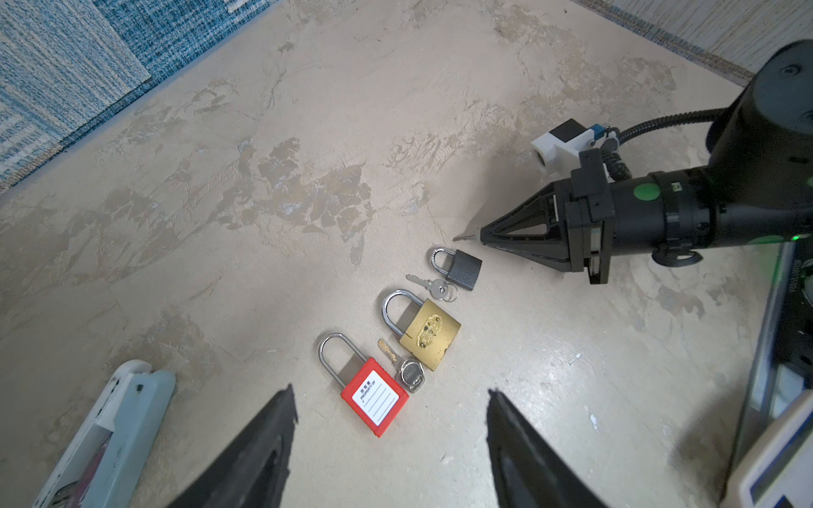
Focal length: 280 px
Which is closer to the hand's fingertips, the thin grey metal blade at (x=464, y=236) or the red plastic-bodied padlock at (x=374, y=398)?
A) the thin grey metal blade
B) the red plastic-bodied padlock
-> B) the red plastic-bodied padlock
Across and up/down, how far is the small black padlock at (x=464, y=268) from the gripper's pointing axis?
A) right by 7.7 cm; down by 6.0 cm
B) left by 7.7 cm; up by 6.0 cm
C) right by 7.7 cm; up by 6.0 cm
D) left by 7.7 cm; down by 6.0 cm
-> A) right by 7.7 cm; down by 6.0 cm
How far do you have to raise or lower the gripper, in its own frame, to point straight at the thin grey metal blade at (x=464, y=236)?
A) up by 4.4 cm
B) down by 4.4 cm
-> B) down by 4.4 cm
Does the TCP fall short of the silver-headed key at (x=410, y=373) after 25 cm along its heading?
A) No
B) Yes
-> A) No
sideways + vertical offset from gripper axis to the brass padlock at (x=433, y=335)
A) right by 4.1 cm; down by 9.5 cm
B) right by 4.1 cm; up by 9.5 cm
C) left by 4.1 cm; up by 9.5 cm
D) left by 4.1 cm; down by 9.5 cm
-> A) right by 4.1 cm; down by 9.5 cm
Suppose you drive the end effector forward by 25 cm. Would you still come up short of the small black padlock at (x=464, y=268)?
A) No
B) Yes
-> A) No
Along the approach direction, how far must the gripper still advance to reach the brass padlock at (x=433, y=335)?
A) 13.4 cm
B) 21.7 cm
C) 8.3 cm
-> A) 13.4 cm
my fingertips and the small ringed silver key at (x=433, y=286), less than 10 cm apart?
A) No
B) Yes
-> A) No
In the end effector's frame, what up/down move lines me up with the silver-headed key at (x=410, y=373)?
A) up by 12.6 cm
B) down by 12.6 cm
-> B) down by 12.6 cm
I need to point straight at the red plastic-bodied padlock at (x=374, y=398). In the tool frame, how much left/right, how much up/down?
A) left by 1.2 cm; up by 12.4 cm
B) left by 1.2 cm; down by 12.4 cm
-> B) left by 1.2 cm; down by 12.4 cm
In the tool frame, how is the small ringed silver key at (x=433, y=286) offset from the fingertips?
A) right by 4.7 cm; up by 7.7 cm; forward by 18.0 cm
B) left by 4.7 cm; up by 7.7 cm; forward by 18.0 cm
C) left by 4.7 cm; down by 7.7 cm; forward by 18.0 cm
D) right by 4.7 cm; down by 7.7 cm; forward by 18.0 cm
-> D) right by 4.7 cm; down by 7.7 cm; forward by 18.0 cm
